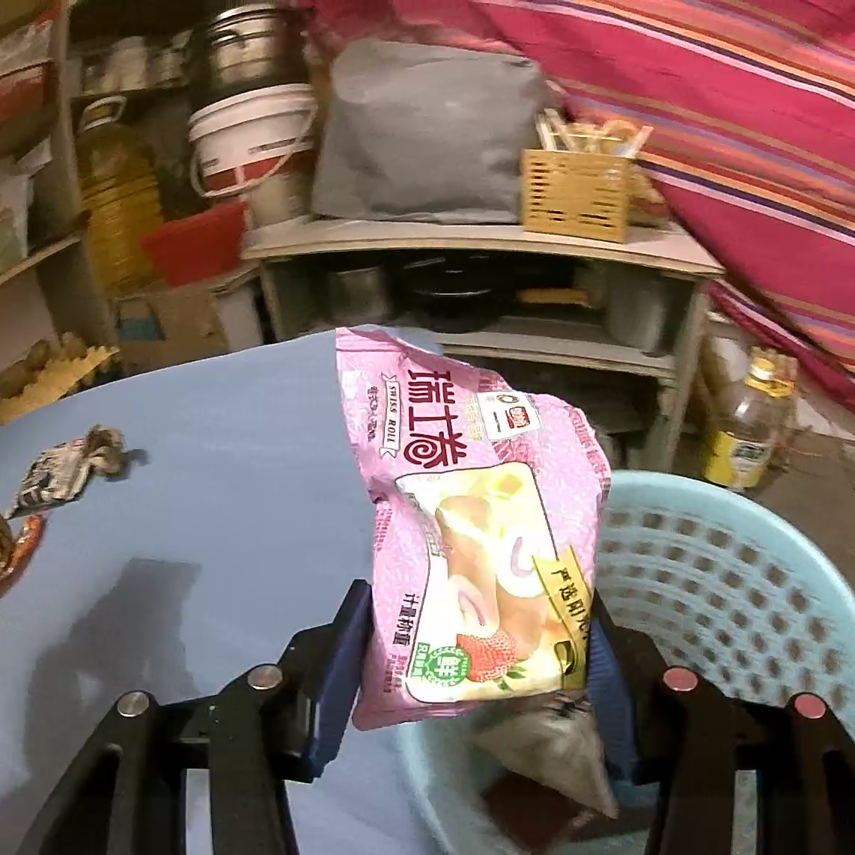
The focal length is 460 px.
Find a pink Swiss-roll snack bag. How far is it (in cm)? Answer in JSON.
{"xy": [486, 481], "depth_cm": 11.3}
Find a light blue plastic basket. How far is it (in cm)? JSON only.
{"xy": [735, 596], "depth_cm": 27.2}
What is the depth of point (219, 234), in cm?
68.1
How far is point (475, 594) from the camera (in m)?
0.10
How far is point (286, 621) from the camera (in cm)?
22.3
